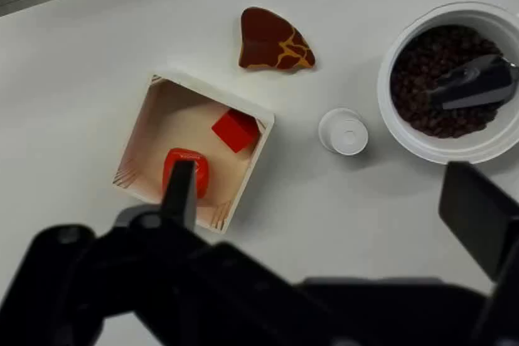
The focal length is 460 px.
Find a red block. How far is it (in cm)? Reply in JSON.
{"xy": [234, 128], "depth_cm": 48.0}
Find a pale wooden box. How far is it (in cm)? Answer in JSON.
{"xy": [184, 106], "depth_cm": 51.8}
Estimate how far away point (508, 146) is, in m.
0.446
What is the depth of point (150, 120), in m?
0.524
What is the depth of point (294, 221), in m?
0.531
